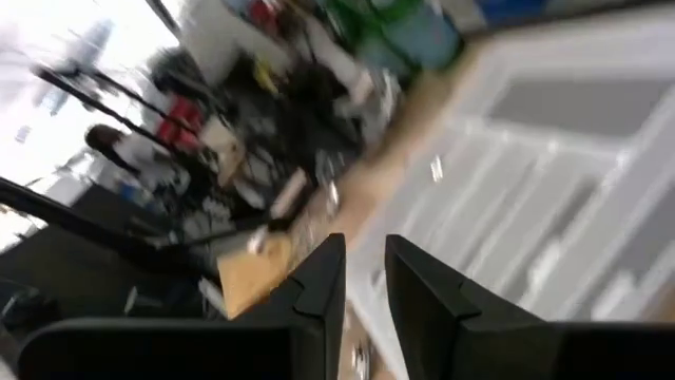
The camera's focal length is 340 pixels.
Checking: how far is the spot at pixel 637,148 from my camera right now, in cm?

Approximately 29.2 cm.

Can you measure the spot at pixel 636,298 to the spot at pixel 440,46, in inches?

Around 19.0 in.

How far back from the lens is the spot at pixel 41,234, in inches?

It's roughly 114.9 in from the lens.

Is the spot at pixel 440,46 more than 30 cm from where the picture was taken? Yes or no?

yes

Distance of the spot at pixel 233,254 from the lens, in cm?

That's 77.3 cm.

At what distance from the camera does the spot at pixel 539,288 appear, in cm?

29.6 cm from the camera.

